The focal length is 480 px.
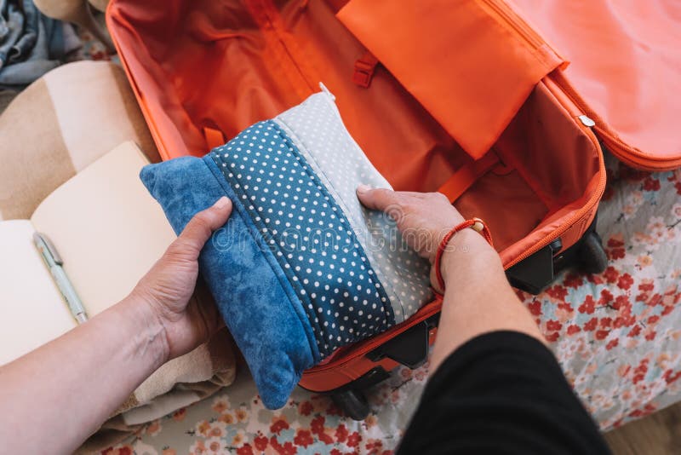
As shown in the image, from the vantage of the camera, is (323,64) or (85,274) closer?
(85,274)

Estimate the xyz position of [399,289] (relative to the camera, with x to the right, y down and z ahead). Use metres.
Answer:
(0.08, 0.08, 0.62)

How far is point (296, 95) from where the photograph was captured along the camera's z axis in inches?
40.2

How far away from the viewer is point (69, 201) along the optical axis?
0.82 m

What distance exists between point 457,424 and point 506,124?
0.55 m

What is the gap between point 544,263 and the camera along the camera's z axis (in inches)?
25.2

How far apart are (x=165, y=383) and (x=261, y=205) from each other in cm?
31

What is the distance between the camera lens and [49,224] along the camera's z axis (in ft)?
2.66

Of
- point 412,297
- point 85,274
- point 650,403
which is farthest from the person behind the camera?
point 650,403

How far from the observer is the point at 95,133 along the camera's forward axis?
89 centimetres

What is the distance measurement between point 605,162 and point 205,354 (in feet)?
2.44

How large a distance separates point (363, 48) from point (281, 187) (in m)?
0.45

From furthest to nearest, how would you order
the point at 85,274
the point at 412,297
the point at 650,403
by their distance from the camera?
the point at 650,403
the point at 85,274
the point at 412,297

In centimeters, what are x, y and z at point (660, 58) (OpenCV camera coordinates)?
(51, -27, 77)

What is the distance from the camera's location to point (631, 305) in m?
0.84

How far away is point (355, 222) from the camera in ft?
2.14

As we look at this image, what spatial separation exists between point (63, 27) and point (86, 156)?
47 centimetres

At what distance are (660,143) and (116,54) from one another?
1.13m

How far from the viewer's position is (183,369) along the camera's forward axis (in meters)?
0.72

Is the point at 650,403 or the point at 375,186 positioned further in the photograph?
the point at 650,403

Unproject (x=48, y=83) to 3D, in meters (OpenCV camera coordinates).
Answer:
(-0.57, -0.28, 0.94)

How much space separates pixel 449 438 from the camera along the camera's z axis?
33cm
